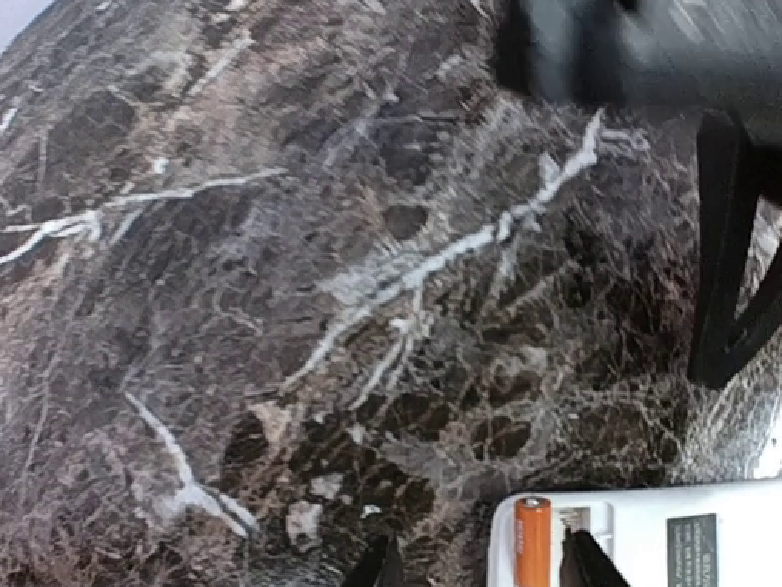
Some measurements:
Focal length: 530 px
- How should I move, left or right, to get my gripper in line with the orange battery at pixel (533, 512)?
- right
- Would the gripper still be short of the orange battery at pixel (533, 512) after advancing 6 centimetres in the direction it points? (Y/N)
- N
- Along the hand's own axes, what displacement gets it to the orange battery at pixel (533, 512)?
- right by 1.4 centimetres, down by 2.4 centimetres, forward by 3.2 centimetres
